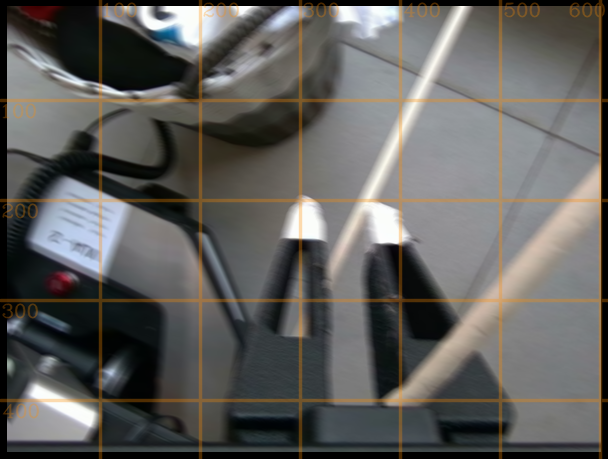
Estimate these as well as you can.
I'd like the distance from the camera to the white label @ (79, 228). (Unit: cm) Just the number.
46.3

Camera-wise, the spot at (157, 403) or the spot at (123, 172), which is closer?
spot at (157, 403)

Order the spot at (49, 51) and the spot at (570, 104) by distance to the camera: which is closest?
spot at (49, 51)

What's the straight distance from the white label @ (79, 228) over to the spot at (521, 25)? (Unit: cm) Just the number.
69.8

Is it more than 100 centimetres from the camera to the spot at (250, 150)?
no

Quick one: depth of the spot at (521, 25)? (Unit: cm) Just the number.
62.6

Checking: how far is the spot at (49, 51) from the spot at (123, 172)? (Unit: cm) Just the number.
17.7

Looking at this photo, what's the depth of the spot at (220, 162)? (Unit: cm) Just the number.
69.8

